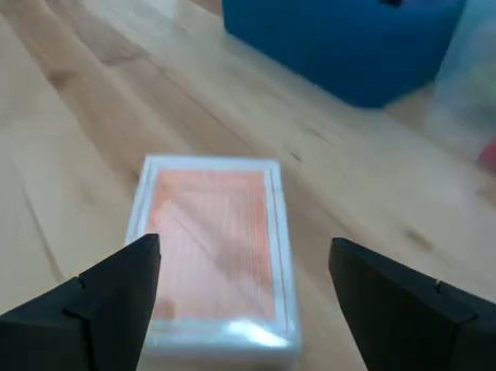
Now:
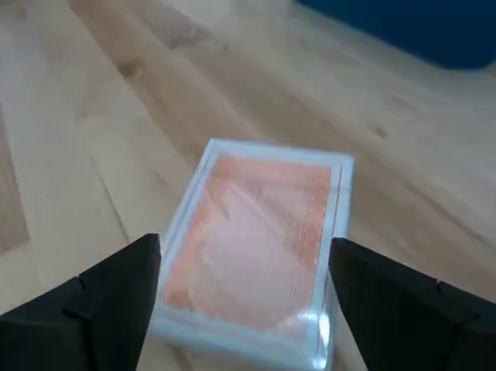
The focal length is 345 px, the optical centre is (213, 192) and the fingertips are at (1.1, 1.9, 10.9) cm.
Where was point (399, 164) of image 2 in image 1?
[313, 186]
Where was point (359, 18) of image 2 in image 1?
[282, 54]
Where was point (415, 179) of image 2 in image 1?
[325, 199]
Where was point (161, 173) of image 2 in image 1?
[91, 188]
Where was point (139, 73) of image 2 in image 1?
[71, 85]
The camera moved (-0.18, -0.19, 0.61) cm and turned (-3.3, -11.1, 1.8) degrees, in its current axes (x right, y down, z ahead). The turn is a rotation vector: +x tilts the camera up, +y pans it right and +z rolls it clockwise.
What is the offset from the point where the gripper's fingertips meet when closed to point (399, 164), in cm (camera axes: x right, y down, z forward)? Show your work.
Match in image 1: (313, 186)
Lens distortion: small
With the camera's turn undone = (313, 186) rotated by (3.3, 11.1, -1.8) degrees = (391, 160)
Shift in x = 391 − 399 = -8 px, too small to triangulate
Estimated depth ≈ 16.5 cm
Right of the camera = (x − centre x) × depth ÷ focal length = (399 − 213) × 16.5 ÷ 345 = 8.9 cm
Down from the camera = (y − centre y) × depth ÷ focal length = (164 − 192) × 16.5 ÷ 345 = -1.3 cm
From the fingertips = (right, down, depth) − fingertips = (8.9, -1.3, 16.5) − (1.1, 1.9, 10.9) = (7.8, -3.2, 5.6) cm
Is that point where the fingertips would close? no
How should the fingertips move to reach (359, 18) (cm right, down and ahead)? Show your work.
Match in image 1: (282, 54)
Lens distortion: small
With the camera's turn undone = (282, 54) rotated by (3.3, 11.1, -1.8) degrees = (353, 18)
Shift in x = 353 − 359 = -6 px, too small to triangulate
Estimated depth ≈ 23.9 cm
Right of the camera ≈ 10.3 cm
Down from the camera ≈ -12.2 cm
From the fingertips = (right, down, depth) − fingertips = (10.3, -12.2, 23.9) − (1.1, 1.9, 10.9) = (9.2, -14.1, 13.0) cm
Is that point where the fingertips would close? no
